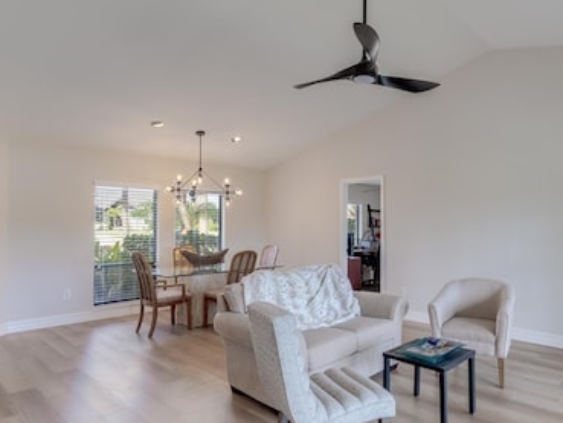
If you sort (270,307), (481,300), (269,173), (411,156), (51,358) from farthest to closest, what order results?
(269,173) → (411,156) → (51,358) → (481,300) → (270,307)

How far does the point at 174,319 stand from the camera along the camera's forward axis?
600 centimetres

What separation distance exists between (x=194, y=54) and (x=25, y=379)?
129 inches

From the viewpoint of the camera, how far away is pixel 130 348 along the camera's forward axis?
4.87 meters

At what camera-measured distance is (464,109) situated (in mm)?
5014

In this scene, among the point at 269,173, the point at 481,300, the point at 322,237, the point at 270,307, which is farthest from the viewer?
the point at 269,173

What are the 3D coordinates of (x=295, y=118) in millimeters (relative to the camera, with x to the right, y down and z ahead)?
(236, -1310, 6032)

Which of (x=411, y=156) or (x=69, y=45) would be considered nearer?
(x=69, y=45)

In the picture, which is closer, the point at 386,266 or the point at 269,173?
the point at 386,266

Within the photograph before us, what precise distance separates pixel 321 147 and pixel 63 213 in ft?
12.6

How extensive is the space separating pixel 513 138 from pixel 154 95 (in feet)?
13.4

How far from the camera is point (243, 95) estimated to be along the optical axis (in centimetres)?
520

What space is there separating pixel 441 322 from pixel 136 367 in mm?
2903

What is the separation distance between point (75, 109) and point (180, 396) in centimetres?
343

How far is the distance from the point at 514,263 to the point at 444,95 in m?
2.30

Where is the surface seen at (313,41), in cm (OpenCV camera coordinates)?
(35, -167, 421)

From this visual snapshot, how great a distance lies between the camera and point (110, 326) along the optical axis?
236 inches

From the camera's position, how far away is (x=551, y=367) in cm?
358

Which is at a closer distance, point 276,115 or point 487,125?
point 487,125

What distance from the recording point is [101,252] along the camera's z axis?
21.7 ft

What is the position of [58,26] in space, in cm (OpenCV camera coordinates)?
(-170, -145, 367)

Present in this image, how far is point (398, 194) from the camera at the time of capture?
5798mm

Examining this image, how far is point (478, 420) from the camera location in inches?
106
